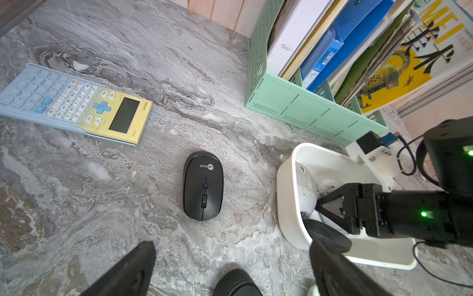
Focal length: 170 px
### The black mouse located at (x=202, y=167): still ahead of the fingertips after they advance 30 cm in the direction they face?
No.

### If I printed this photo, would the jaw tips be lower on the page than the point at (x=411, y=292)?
No.

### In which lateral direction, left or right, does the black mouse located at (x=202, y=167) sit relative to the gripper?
Left.

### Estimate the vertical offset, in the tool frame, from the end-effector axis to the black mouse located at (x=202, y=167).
Down 3.7 cm.

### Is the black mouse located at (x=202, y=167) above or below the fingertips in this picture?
Above.

